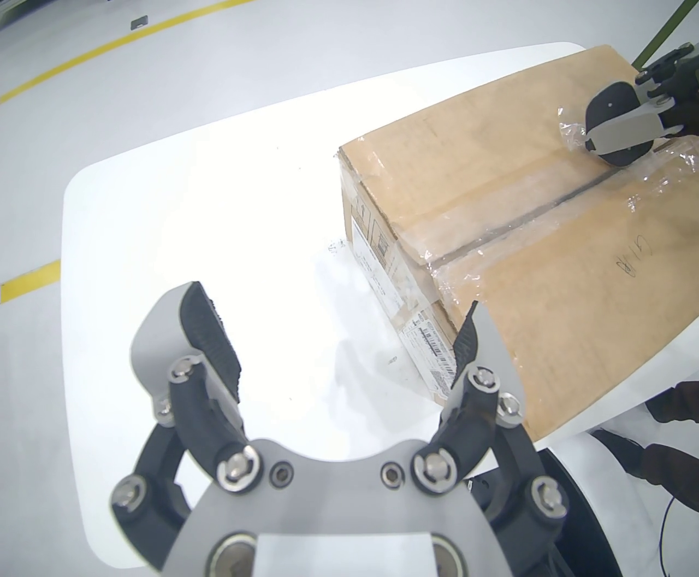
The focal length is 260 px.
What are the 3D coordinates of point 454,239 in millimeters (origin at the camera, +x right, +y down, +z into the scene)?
(77, -34, 173)

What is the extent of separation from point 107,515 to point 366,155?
493mm

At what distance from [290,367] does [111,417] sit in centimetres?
24.0

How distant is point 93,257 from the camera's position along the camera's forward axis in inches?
14.56

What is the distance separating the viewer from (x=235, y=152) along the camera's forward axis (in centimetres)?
40.4

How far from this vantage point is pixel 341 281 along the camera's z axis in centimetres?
34.8

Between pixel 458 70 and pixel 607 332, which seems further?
pixel 458 70

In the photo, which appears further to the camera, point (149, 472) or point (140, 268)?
point (140, 268)

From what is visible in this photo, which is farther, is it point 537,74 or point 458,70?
point 458,70

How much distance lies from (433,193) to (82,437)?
49.2 cm

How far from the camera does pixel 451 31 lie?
1303mm

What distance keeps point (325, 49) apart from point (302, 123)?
129.6 cm

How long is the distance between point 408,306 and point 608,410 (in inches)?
12.09

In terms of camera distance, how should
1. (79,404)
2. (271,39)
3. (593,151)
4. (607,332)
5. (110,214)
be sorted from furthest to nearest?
(271,39) → (110,214) → (79,404) → (593,151) → (607,332)

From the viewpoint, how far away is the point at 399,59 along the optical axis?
125.0 cm

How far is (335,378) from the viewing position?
0.318 metres

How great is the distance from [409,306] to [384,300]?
0.266ft

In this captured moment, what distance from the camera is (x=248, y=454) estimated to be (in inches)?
2.34

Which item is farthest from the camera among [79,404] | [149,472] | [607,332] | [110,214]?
[110,214]

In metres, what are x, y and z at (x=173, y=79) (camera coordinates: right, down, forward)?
(-0.857, -1.085, 1.258)

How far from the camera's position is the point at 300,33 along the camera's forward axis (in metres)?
1.313

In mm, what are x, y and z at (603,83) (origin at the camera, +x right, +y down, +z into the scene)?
(243, -190, 209)

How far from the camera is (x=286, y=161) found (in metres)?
0.397
